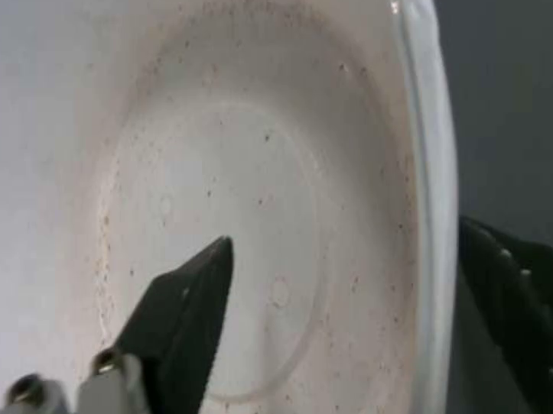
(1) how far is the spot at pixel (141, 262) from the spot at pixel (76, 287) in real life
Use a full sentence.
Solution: Going straight from the spot at pixel (76, 287) to the spot at pixel (141, 262) covers 1.3in.
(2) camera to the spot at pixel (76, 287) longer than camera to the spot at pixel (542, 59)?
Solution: Yes.
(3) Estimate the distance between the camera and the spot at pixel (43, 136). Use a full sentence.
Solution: The photo places the spot at pixel (43, 136) at a depth of 6.7in.
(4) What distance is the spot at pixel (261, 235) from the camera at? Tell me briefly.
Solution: The spot at pixel (261, 235) is at a depth of 6.0in.
